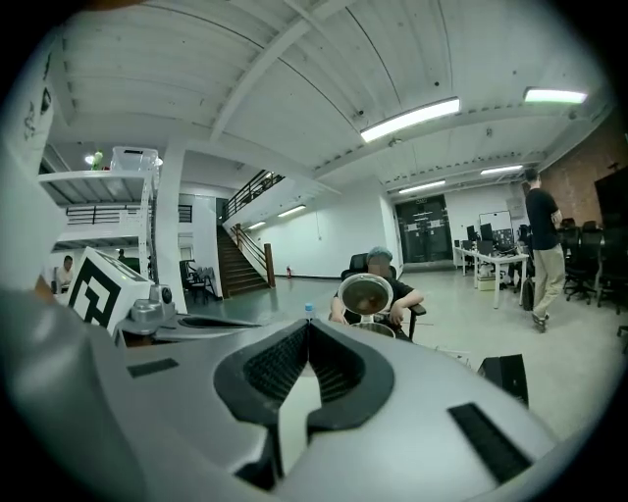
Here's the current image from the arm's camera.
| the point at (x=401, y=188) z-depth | 3.7 m |
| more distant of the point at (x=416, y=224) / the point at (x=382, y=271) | The point at (x=416, y=224) |
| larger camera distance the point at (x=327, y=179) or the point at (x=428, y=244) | The point at (x=428, y=244) |
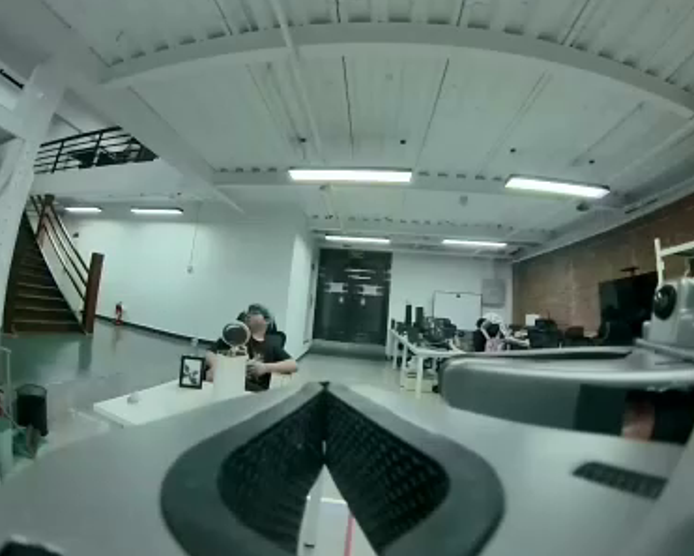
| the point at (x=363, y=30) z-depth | 1.3 m |
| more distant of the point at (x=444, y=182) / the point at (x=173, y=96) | The point at (x=444, y=182) |
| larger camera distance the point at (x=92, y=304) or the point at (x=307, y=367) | The point at (x=307, y=367) |
